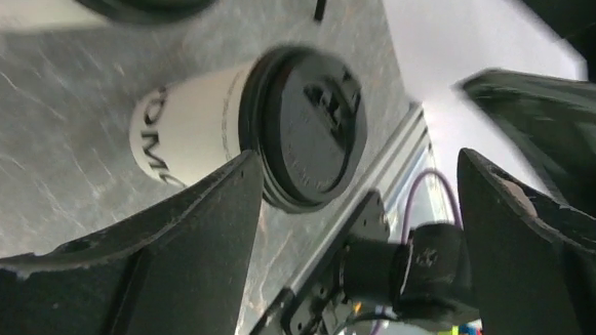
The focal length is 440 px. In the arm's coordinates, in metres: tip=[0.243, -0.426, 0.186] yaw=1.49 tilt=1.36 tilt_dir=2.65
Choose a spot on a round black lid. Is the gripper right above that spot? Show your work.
Round black lid: pixel (310, 115)
Where the gripper would land: (70, 179)
Offset right in the image ≈ 0.048 m
Offset up in the image ≈ 0.031 m
Image right, in the arm's axes = (cos(yaw), sin(yaw)) = (cos(1.49), sin(1.49)) = (0.081, 0.997)
Image up, in the arm's axes = (-sin(yaw), cos(yaw)) = (-0.997, 0.081)
Move = offset right × image right + offset up × image up = 0.048 × (0.081, 0.997) + 0.031 × (-0.997, 0.081) = (-0.027, 0.050) m
New position = tip + move = (0.243, -0.426) + (-0.027, 0.050) = (0.216, -0.376) m
Length of the move = √((-0.027)² + 0.050²) = 0.057 m
Lined up (within 0.02 m)? 0.057 ≥ 0.02, so no
